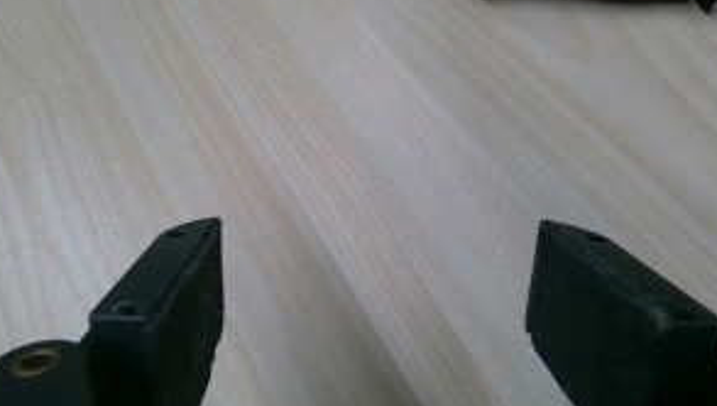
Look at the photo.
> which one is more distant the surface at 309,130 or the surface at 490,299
the surface at 309,130
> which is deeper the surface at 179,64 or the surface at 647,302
the surface at 179,64
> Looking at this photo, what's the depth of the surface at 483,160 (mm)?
157 millimeters
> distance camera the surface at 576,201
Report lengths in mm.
151 millimeters
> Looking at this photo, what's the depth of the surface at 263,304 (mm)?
141 millimeters
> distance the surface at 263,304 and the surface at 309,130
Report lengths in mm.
55 millimeters
